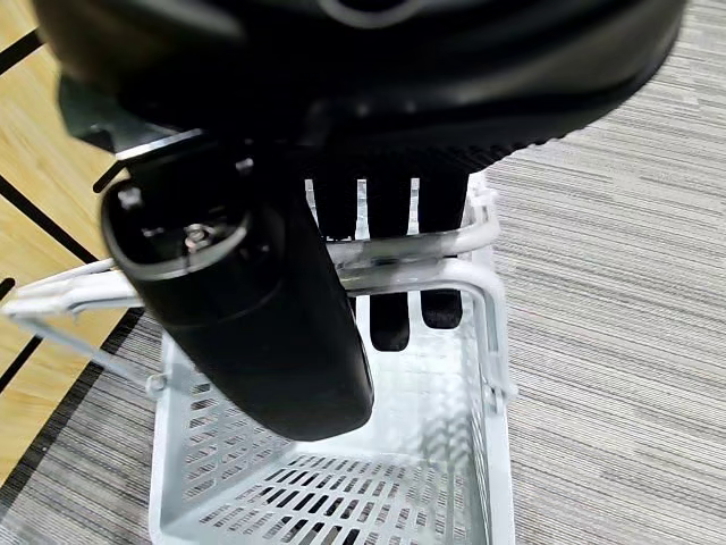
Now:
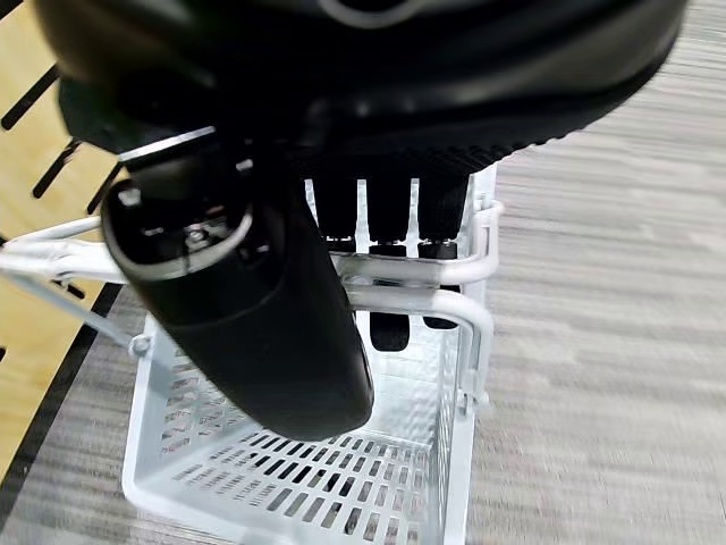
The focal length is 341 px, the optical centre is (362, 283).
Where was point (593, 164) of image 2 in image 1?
[698, 224]
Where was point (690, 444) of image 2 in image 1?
out of view
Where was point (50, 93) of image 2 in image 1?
hidden
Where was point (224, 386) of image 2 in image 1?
on the gripper
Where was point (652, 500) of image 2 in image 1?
out of view
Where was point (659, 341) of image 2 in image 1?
out of view
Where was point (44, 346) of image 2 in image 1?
[94, 331]
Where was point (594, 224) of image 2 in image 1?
[692, 295]
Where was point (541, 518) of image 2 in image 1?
out of view
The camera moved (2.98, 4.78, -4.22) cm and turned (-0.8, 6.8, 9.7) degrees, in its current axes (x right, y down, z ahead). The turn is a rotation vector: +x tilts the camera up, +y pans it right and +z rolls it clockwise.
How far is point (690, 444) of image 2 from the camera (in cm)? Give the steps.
Same point in image 1: out of view, so can't triangulate
Depth by eye: about 55.9 cm
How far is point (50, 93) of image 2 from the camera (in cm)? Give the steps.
Same point in image 1: hidden, so can't triangulate
Depth by eye: about 52.1 cm
